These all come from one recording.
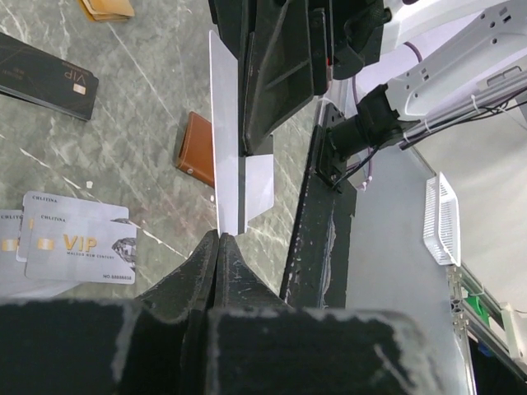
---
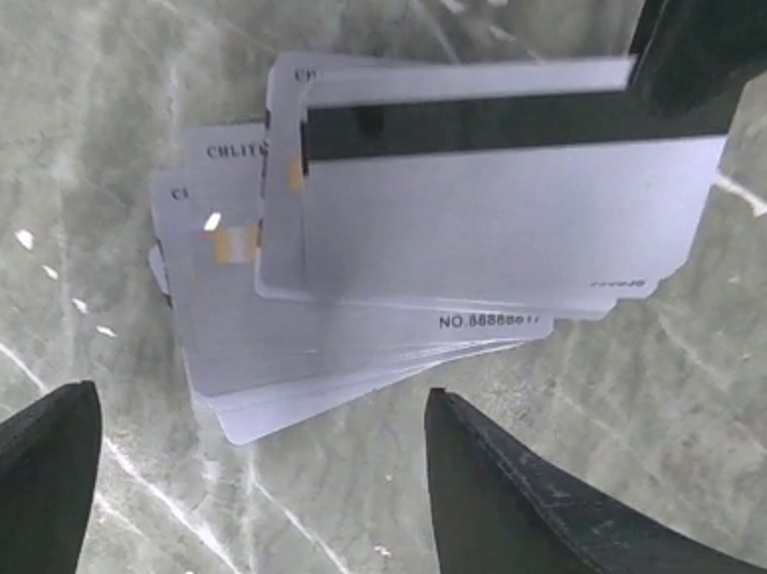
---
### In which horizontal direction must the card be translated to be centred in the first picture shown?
right

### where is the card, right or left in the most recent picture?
right

